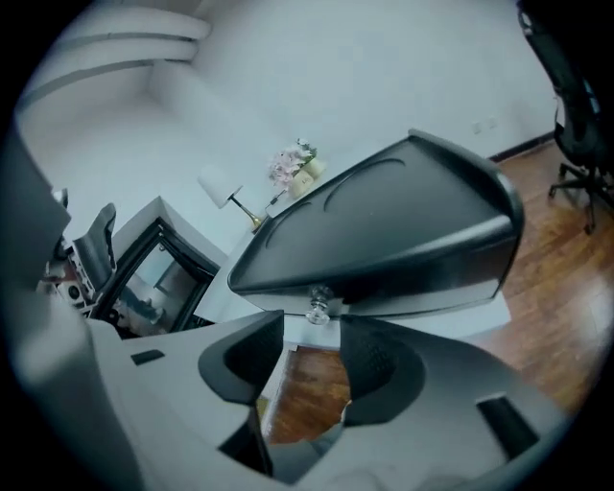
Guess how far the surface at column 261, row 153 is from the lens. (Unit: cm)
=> about 92.3 cm
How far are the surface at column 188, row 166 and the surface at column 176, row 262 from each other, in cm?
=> about 100.6 cm
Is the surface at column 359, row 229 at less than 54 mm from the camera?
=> no
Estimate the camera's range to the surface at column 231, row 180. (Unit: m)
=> about 0.559 m
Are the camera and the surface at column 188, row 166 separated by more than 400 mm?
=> yes
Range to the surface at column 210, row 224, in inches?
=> about 33.3 in
